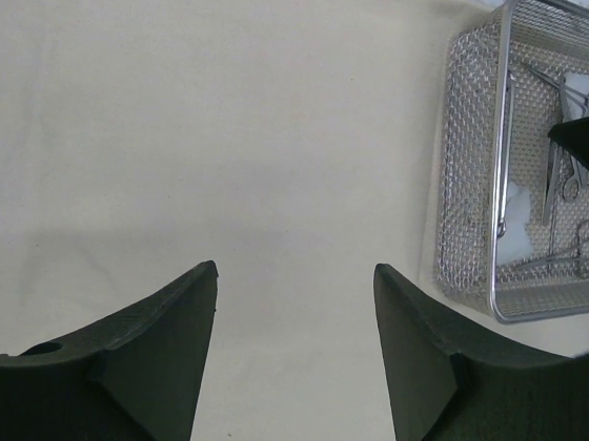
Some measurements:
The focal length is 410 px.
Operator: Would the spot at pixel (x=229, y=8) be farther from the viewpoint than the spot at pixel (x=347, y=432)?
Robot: No.
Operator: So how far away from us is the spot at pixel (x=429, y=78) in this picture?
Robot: Somewhere near 338 mm.
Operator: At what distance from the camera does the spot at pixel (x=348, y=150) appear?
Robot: Approximately 315 mm.
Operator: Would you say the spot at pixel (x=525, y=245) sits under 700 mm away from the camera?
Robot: Yes.
